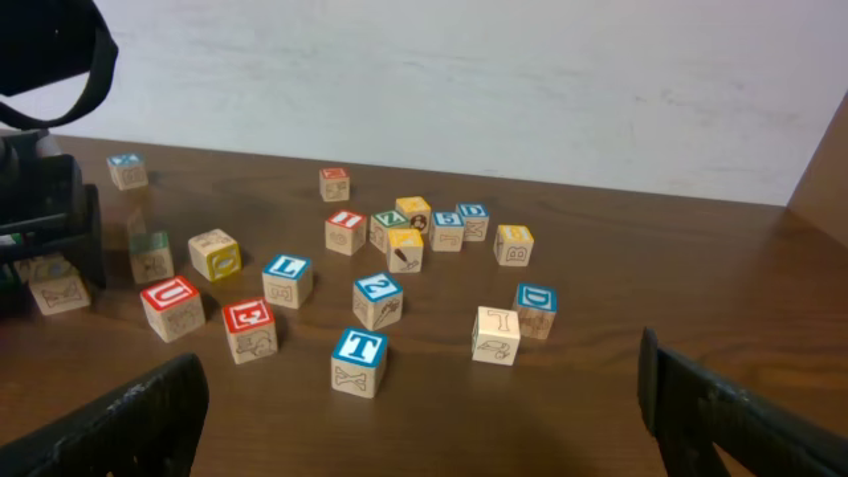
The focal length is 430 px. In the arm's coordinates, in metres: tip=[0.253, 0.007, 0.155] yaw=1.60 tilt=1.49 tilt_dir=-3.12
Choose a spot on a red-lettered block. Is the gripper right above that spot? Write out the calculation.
Red-lettered block: at (172, 297)
Spot straight below the gripper: below the picture
Error right in the picture ~ -0.168 m
Error up in the picture ~ 0.178 m
Picture right, in the arm's axes = (cos(yaw), sin(yaw)) = (cos(1.60), sin(1.60)) = (-0.029, 1.000)
Picture up, in the arm's axes = (-sin(yaw), cos(yaw)) = (-1.000, -0.029)
Move = error right * picture right + error up * picture up = -0.168 * (-0.029, 1.000) + 0.178 * (-1.000, -0.029) = (-0.173, -0.173) m
New position = tip + move = (0.253, 0.007) + (-0.173, -0.173) = (0.080, -0.166) m
Distance to move = sqrt((-0.173)**2 + (-0.173)**2) = 0.245 m
Lined up (within 0.02 m)? 0.245 >= 0.02, so no
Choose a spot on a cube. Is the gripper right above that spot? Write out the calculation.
Cube: at (358, 362)
Spot straight below the gripper: below the picture
Error right in the picture ~ -0.030 m
Error up in the picture ~ 0.133 m
Picture right, in the arm's axes = (cos(yaw), sin(yaw)) = (cos(1.60), sin(1.60)) = (-0.029, 1.000)
Picture up, in the arm's axes = (-sin(yaw), cos(yaw)) = (-1.000, -0.029)
Move = error right * picture right + error up * picture up = -0.030 * (-0.029, 1.000) + 0.133 * (-1.000, -0.029) = (-0.132, -0.034) m
New position = tip + move = (0.253, 0.007) + (-0.132, -0.034) = (0.121, -0.027) m
Distance to move = sqrt((-0.132)**2 + (-0.034)**2) = 0.136 m
Lined up (within 0.02 m)? 0.136 >= 0.02, so no
